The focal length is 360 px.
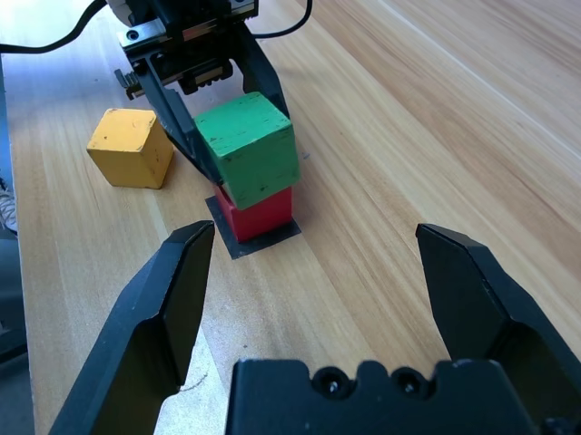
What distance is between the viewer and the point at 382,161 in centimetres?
27.5

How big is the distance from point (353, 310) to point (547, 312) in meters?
0.114

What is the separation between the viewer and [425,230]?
0.119 m

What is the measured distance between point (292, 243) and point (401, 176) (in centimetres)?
10.0

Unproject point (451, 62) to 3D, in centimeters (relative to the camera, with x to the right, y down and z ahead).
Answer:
(16.3, -15.1, 34.6)

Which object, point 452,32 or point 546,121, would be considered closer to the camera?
point 546,121

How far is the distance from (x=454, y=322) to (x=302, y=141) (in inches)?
8.27

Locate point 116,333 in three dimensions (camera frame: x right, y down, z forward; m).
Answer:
(-0.035, 0.024, 0.074)

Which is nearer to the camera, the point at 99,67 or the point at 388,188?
the point at 388,188

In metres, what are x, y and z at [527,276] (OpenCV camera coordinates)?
(0.152, 0.037, 0.221)

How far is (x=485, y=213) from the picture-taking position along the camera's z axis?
9.75 inches

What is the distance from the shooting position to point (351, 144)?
0.286 metres

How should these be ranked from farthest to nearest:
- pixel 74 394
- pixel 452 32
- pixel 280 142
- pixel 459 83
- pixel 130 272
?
pixel 452 32 > pixel 459 83 > pixel 130 272 > pixel 280 142 > pixel 74 394

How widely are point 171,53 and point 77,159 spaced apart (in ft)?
0.427

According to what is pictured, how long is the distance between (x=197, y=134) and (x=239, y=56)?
0.065 m

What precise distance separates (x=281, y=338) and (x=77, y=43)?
0.366 metres

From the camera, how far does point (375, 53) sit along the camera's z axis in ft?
1.164

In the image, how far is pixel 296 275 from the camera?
22.3 cm

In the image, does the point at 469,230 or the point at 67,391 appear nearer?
the point at 67,391

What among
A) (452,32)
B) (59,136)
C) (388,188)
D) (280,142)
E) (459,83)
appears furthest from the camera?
(452,32)

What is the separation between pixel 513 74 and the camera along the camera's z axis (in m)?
0.334

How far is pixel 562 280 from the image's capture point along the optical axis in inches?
8.62

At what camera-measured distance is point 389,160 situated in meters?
0.275
